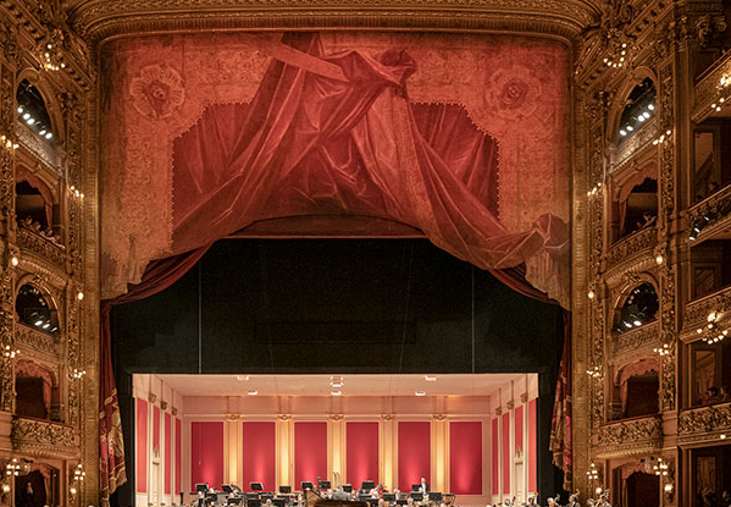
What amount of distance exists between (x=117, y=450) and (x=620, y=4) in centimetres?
1681

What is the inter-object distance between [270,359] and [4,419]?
9.75 m

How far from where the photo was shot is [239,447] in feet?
141

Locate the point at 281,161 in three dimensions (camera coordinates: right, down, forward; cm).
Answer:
(-218, -237, 3318)

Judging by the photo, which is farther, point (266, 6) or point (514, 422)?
point (514, 422)

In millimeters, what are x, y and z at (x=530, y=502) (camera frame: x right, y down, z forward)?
(3969, 6003, 31160)

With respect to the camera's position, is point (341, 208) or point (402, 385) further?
point (402, 385)

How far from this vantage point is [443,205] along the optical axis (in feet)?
108

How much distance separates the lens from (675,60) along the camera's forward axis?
27575mm

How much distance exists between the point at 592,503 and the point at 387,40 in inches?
513

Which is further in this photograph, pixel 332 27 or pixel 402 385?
pixel 402 385

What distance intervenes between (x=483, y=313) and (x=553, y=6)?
843 cm

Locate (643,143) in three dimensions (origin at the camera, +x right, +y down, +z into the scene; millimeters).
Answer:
(6409, -2532, 29759)

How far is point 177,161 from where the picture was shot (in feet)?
109

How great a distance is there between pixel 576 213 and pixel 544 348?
3.94m

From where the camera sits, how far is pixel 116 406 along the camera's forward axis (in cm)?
3335

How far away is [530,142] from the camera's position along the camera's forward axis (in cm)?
3370

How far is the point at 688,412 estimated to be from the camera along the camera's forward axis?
26073 millimetres

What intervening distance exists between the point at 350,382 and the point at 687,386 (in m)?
14.8

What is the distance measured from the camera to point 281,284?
117ft

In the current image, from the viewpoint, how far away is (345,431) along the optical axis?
142ft
